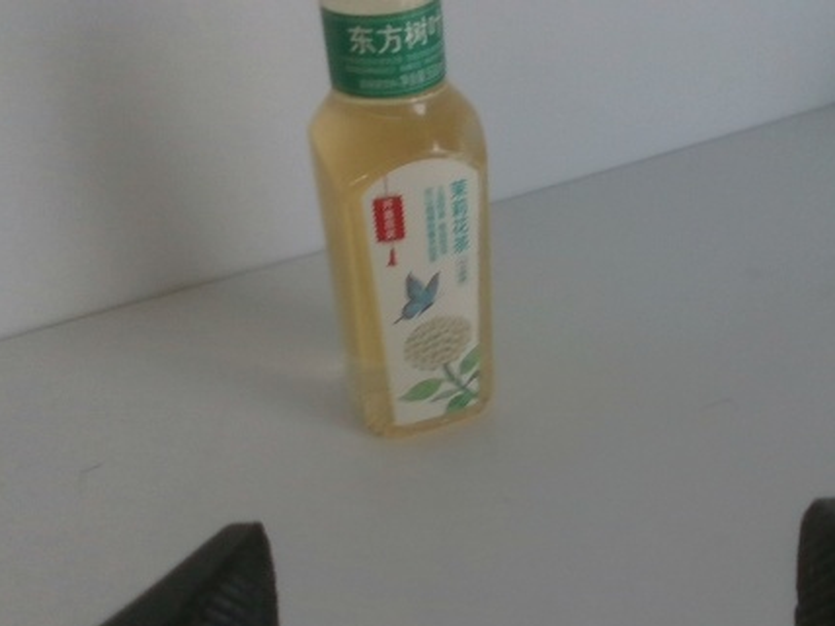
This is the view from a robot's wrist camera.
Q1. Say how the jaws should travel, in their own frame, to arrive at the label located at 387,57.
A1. left: 45 mm, up: 58 mm, forward: 207 mm

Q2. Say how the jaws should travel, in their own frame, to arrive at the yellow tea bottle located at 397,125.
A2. left: 43 mm, up: 36 mm, forward: 209 mm

